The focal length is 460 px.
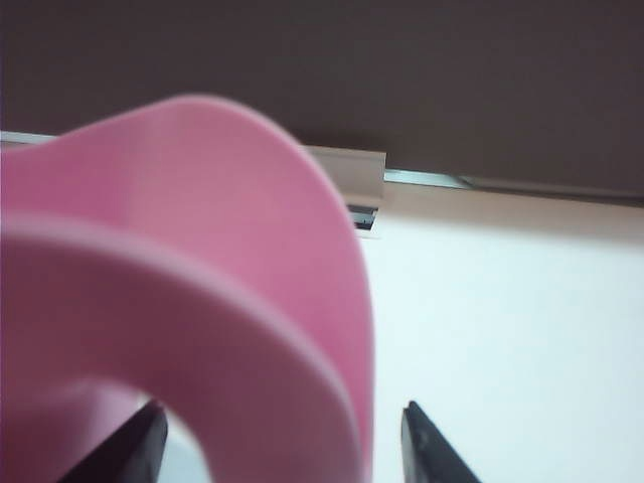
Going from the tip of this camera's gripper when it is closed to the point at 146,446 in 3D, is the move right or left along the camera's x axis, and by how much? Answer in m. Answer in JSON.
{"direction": "left", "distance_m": 0.025}

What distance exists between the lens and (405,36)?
510 mm

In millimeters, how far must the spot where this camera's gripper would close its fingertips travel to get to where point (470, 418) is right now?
222

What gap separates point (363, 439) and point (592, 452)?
13.1 centimetres

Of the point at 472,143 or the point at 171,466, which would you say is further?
the point at 472,143

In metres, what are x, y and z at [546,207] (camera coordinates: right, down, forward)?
(0.265, -0.039, 0.556)

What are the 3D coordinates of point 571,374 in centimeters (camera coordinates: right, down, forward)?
(16.7, 9.2, 31.5)

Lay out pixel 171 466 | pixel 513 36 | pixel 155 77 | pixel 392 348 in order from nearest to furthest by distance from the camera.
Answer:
pixel 171 466, pixel 392 348, pixel 513 36, pixel 155 77

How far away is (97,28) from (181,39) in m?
0.117

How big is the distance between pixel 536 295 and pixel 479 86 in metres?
0.255

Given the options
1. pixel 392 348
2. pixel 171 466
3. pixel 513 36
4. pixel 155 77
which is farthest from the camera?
pixel 155 77

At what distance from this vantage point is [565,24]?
18.63 inches

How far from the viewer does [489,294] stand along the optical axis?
1.304 feet

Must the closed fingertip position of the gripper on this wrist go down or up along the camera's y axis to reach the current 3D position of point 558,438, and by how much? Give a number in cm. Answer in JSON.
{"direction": "down", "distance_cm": 8.0}

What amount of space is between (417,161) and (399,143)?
0.106 feet

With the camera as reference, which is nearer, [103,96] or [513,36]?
[513,36]

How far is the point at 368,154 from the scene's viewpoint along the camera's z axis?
1.826ft

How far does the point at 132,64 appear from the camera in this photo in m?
0.598

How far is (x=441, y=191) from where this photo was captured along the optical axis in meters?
0.595

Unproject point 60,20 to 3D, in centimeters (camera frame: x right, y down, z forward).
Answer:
(-34.3, -28.2, 58.8)

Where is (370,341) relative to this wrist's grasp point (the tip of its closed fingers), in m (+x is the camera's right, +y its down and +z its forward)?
(0.041, 0.038, 0.244)

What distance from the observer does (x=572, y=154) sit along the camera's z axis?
0.540 m

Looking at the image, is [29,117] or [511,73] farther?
[29,117]

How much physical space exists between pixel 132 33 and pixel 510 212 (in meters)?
0.515

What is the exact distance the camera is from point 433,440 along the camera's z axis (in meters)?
0.086

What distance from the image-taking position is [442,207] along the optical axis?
0.552m

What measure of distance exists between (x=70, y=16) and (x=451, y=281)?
569mm
